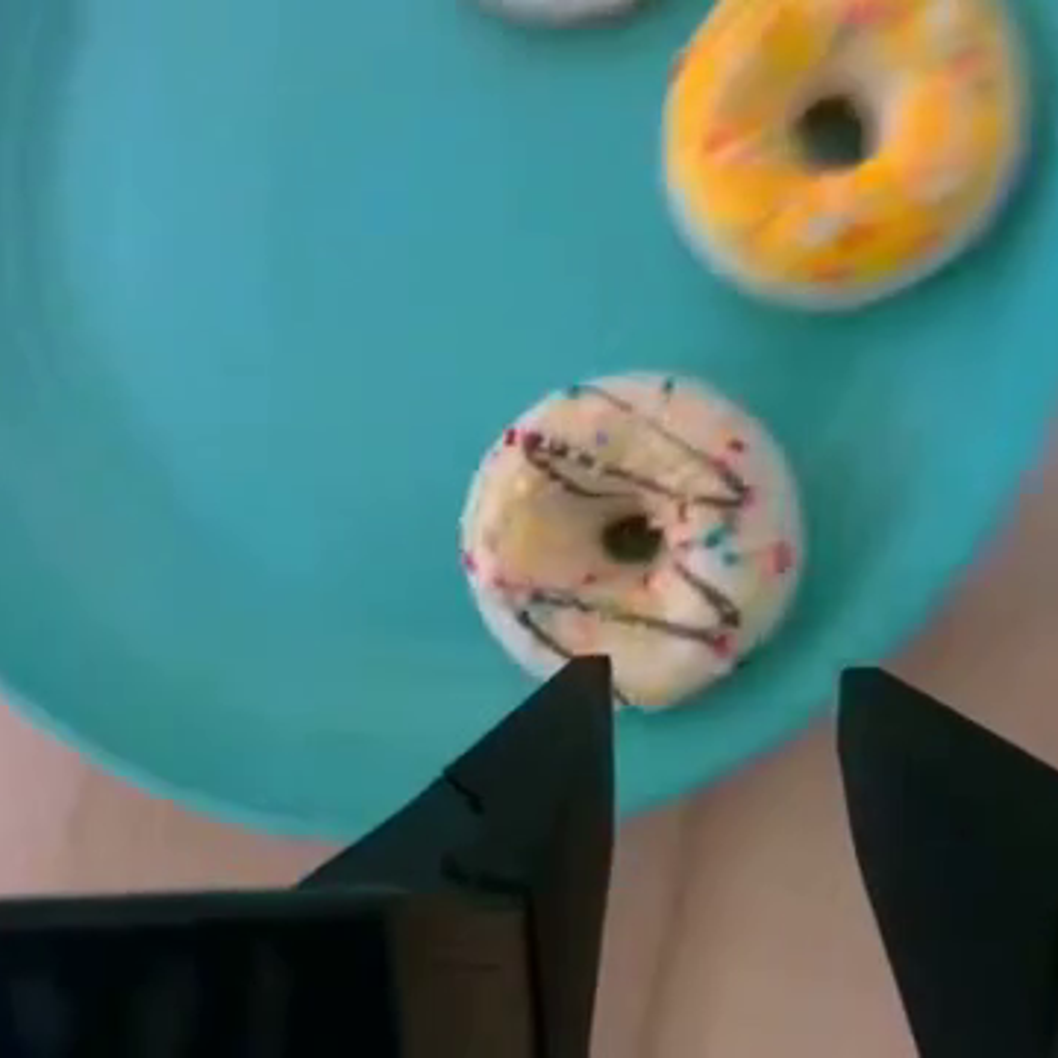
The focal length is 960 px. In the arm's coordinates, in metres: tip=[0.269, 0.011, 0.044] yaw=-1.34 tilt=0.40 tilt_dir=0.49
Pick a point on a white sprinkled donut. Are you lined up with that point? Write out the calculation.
White sprinkled donut: at (630, 542)
Spot straight below the gripper: (744, 674)
Offset right in the picture ≈ -0.016 m
Offset up in the picture ≈ 0.020 m
Picture right, in the arm's axes = (cos(yaw), sin(yaw)) = (cos(-1.34), sin(-1.34)) = (0.229, -0.973)
Picture up, in the arm's axes = (-sin(yaw), cos(yaw)) = (0.973, 0.229)
Move = offset right × picture right + offset up × picture up = -0.016 × (0.229, -0.973) + 0.020 × (0.973, 0.229) = (0.016, 0.020) m
Target = tip + move = (0.269, 0.011) + (0.016, 0.020) = (0.285, 0.031) m
Length of the move = √(0.016² + 0.020²) = 0.026 m
Lined up (within 0.02 m)? 0.026 ≥ 0.02, so no
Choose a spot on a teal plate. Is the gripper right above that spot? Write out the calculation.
Teal plate: at (145, 383)
Spot straight below the gripper: (744, 674)
Offset right in the picture ≈ -0.100 m
Offset up in the picture ≈ 0.048 m
Picture right, in the arm's axes = (cos(yaw), sin(yaw)) = (cos(-1.34), sin(-1.34)) = (0.229, -0.973)
Picture up, in the arm's axes = (-sin(yaw), cos(yaw)) = (0.973, 0.229)
Move = offset right × picture right + offset up × picture up = -0.100 × (0.229, -0.973) + 0.048 × (0.973, 0.229) = (0.024, 0.108) m
Target = tip + move = (0.269, 0.011) + (0.024, 0.108) = (0.293, 0.119) m
Length of the move = √(0.024² + 0.108²) = 0.111 m
Lined up (within 0.02 m)? 0.111 ≥ 0.02, so no
